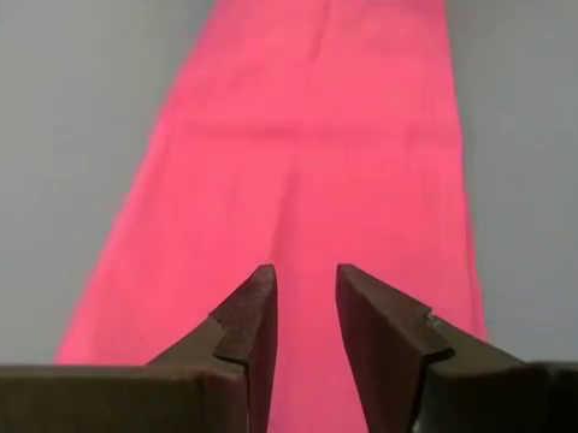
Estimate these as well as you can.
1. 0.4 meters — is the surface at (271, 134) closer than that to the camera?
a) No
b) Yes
b
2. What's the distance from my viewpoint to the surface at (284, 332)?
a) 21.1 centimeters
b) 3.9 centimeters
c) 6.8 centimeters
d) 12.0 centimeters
a
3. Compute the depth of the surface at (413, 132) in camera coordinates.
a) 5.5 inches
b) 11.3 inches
b
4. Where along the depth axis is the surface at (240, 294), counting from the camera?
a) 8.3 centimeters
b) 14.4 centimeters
a
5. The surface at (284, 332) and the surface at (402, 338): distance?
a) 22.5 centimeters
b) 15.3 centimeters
b
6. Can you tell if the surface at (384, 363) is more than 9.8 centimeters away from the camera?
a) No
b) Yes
a
